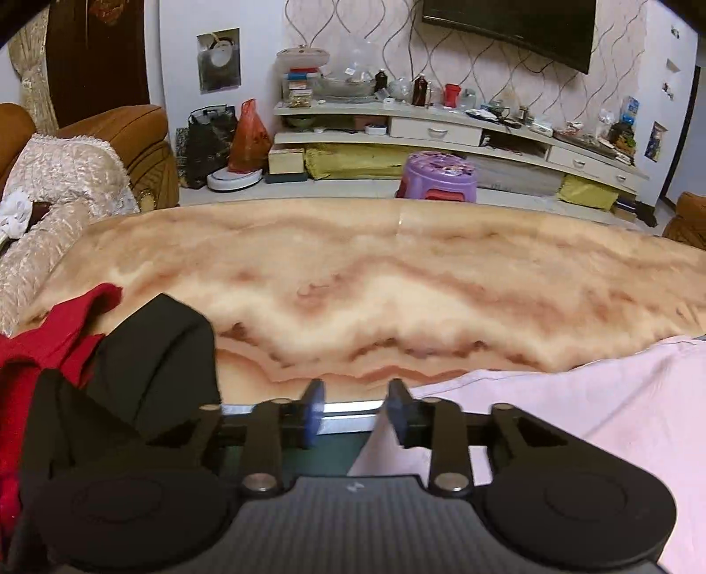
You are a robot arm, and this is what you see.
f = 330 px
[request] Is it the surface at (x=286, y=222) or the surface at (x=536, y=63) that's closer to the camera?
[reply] The surface at (x=286, y=222)
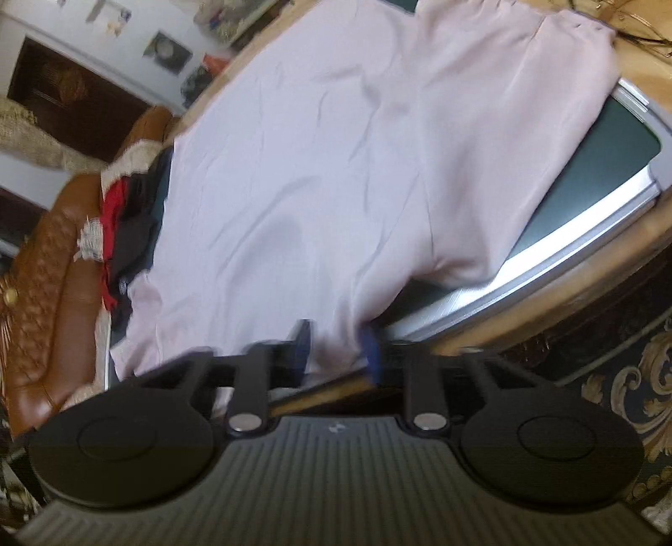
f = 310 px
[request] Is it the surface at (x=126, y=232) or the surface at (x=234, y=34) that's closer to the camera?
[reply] The surface at (x=126, y=232)
